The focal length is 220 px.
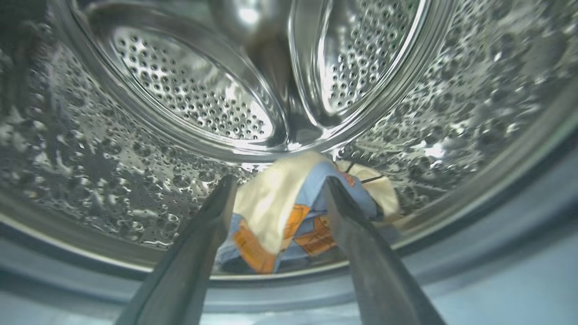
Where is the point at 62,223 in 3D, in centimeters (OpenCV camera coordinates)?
(-17.3, 5.0, 16.5)

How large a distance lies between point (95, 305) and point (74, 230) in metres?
0.06

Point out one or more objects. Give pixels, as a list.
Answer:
- perforated steel drum (180,90)
- cream garment (271,198)

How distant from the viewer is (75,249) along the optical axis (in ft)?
0.52

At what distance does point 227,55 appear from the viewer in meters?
0.34

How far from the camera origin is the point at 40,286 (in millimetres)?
132

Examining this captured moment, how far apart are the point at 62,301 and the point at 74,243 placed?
0.131 ft

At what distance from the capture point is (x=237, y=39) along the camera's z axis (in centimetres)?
33.8

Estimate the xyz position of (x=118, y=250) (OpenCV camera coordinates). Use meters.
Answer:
(-0.134, 0.074, 0.174)

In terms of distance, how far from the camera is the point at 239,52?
34.5 cm

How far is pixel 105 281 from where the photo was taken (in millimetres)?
155

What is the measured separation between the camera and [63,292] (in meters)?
0.14

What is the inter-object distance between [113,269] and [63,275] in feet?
0.10

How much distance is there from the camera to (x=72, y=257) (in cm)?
15.3
